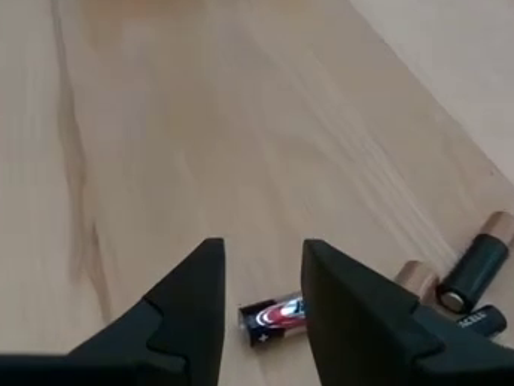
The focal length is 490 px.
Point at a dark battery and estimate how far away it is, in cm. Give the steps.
Location: (271, 318)
Endpoints: (268, 299), (279, 338)
Span in the image = sqrt((279 - 268)**2 + (338 - 299)**2) = 41 px
Physical span ~ 1.4 cm
Depth = focal length * physical span / span in the image = 490 * 1.4 / 41 = 16.7 cm
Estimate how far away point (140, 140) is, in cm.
23.5
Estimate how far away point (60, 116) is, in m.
0.245
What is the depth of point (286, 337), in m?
0.174
